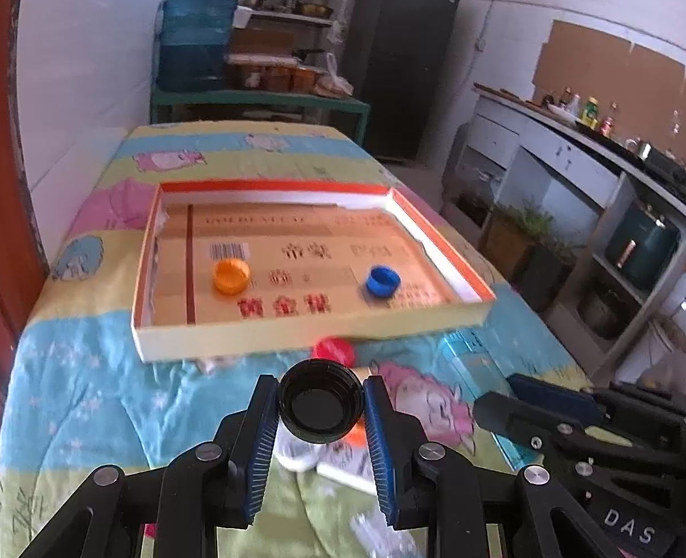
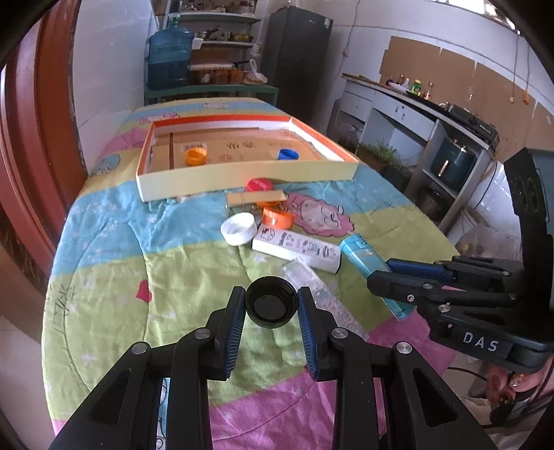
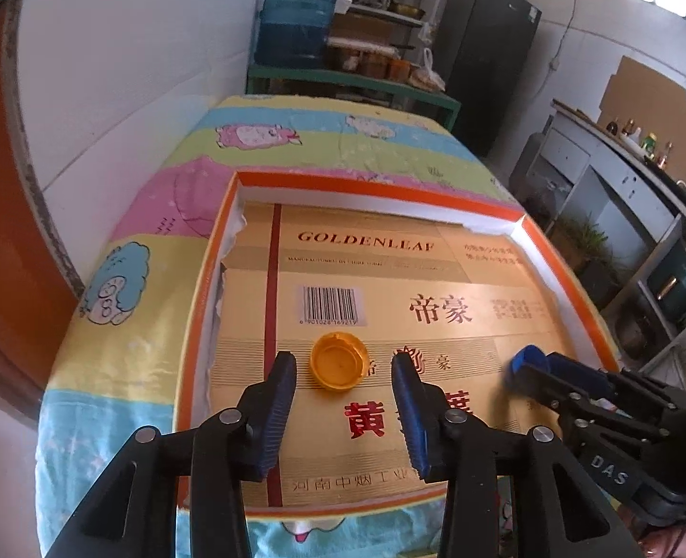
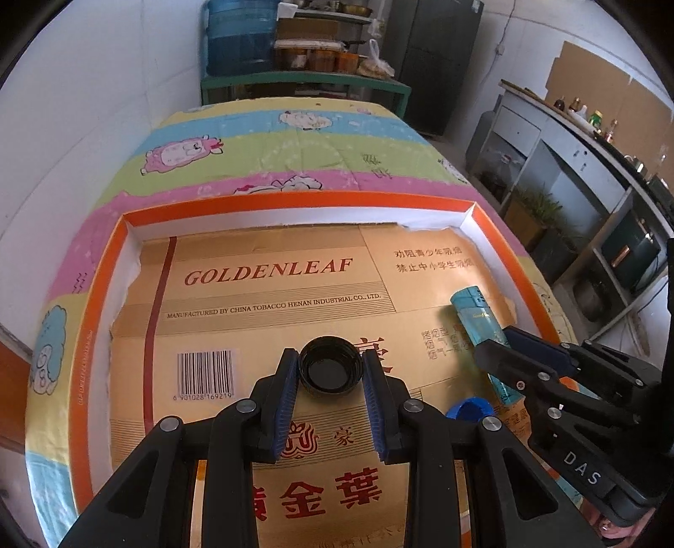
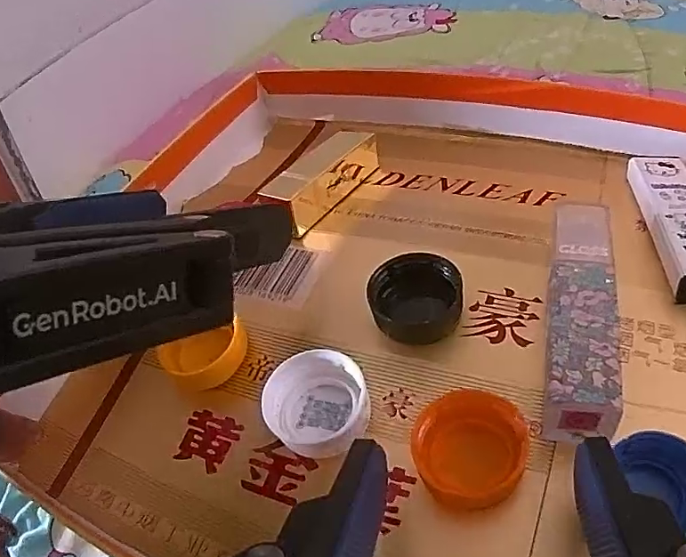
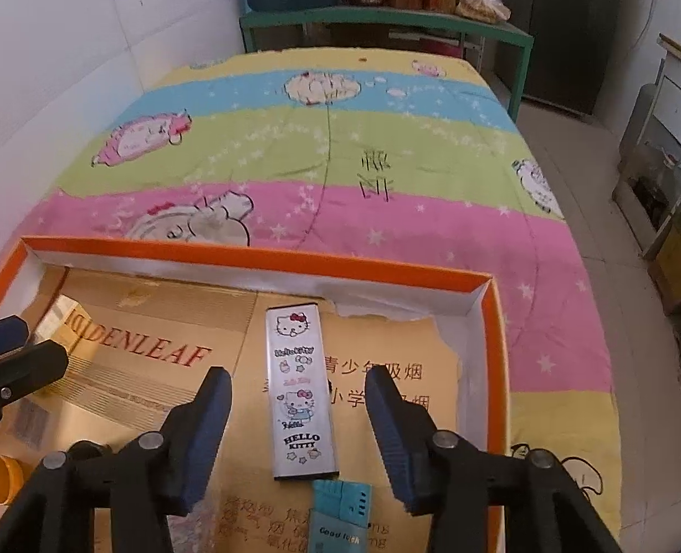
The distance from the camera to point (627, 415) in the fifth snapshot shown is 13.4 cm.
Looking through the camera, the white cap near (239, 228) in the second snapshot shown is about 18.2 cm away.
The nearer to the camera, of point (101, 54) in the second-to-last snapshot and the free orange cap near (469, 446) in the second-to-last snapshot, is the free orange cap near (469, 446) in the second-to-last snapshot.
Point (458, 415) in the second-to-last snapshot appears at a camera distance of 14.0 cm.
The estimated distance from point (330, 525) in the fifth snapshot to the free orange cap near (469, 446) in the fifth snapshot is 6.0 cm.
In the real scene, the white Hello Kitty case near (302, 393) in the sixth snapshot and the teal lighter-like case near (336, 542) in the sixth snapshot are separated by 6.2 cm, point to point.
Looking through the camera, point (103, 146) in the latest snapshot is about 29.7 cm away.
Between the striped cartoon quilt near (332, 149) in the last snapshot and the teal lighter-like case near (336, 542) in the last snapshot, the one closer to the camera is the teal lighter-like case.
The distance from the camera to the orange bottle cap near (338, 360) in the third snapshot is 14.8 cm.
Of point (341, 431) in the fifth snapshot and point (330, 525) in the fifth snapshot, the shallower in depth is point (330, 525) in the fifth snapshot.
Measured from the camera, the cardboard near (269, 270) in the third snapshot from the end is 16.7 cm away.
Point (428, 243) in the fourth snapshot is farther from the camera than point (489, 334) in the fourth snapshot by 6.6 cm.
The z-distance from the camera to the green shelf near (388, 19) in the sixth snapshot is 70.4 cm.
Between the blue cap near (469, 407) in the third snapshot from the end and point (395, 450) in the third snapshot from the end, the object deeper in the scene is the blue cap near (469, 407) in the third snapshot from the end.
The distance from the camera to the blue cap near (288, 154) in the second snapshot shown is 31.9 cm.
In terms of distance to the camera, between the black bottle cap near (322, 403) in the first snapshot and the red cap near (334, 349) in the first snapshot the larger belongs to the red cap.
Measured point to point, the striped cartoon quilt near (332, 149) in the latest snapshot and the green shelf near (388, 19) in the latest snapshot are 74.3 cm apart.
